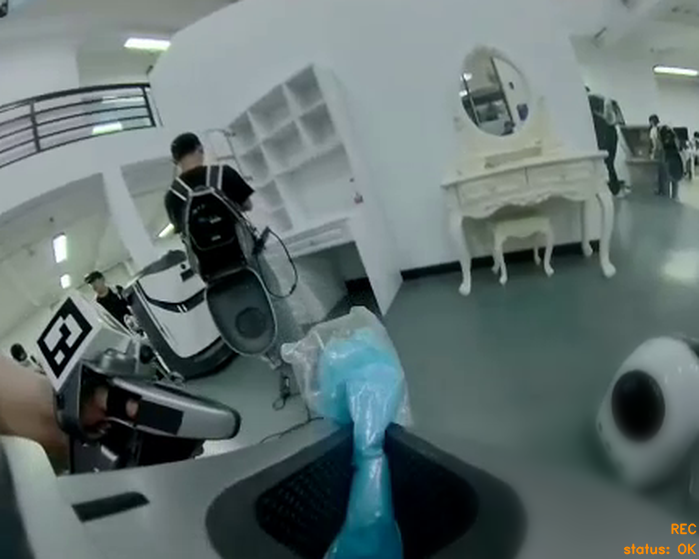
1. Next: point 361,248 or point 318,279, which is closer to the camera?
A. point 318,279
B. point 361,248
B. point 361,248
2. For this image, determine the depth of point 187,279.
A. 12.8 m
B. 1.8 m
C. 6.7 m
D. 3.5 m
B. 1.8 m
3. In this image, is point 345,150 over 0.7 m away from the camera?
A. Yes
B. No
A. Yes
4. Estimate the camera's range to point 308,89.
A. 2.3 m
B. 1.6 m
B. 1.6 m
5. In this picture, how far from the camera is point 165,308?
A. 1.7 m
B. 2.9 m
A. 1.7 m
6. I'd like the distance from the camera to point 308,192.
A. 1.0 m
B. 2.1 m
B. 2.1 m
